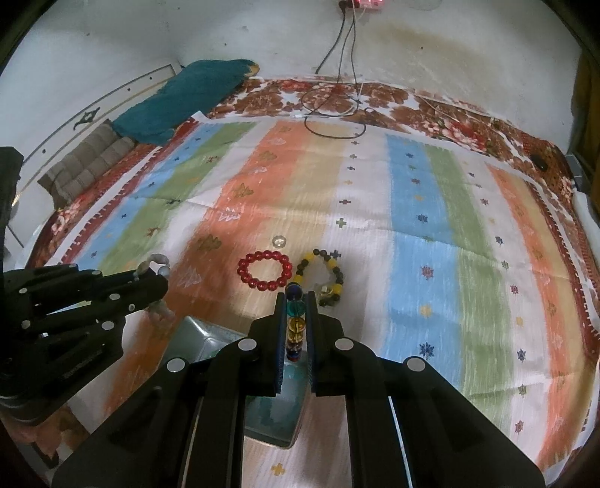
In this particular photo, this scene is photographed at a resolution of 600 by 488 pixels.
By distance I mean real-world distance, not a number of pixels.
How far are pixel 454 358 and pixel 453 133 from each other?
29.17 inches

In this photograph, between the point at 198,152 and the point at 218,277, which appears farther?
the point at 198,152

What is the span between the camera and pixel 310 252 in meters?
0.335

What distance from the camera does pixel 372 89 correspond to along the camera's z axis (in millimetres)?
727

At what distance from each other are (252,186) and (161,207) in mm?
201

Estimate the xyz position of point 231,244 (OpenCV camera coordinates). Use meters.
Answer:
(-0.105, -0.002, 0.349)

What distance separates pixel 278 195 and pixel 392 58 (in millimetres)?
817

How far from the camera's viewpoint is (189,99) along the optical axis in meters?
0.676

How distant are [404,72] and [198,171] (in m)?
0.876

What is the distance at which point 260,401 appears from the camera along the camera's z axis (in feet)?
0.687

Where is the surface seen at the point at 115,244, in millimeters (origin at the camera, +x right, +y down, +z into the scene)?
(-372, -1, 357)

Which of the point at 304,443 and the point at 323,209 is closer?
the point at 304,443

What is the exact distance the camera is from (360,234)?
13.65 inches

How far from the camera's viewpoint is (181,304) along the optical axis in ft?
0.913

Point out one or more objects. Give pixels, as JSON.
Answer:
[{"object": "multicolour bracelet", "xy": [294, 319]}]

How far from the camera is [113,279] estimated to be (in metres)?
0.117

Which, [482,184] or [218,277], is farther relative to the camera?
[482,184]

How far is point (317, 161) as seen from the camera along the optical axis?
485 mm
